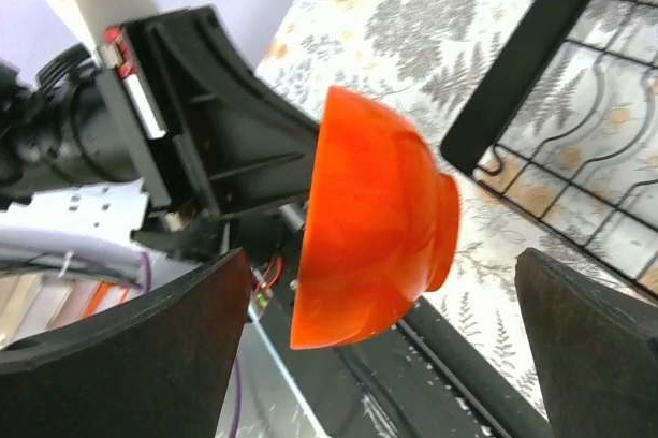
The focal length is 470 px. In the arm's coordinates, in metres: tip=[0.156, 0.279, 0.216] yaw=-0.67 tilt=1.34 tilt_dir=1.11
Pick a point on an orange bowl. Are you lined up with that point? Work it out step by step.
Orange bowl: at (381, 228)
Going straight down, the gripper lands at: (408, 266)
Gap right in the picture ≈ -0.002 m
Gap up in the picture ≈ 0.012 m
Picture right, in the arm's axes = (cos(yaw), sin(yaw)) = (cos(-0.67), sin(-0.67)) = (0.784, -0.621)
Picture up, in the arm's axes = (-sin(yaw), cos(yaw)) = (0.621, 0.784)
Move = gap right × picture right + gap up × picture up = -0.002 × (0.784, -0.621) + 0.012 × (0.621, 0.784) = (0.006, 0.011) m
New position = tip + move = (0.156, 0.279) + (0.006, 0.011) = (0.162, 0.290) m
Distance to move = √(0.006² + 0.011²) = 0.013 m
Lined up (within 0.02 m)? 0.013 < 0.02, so yes
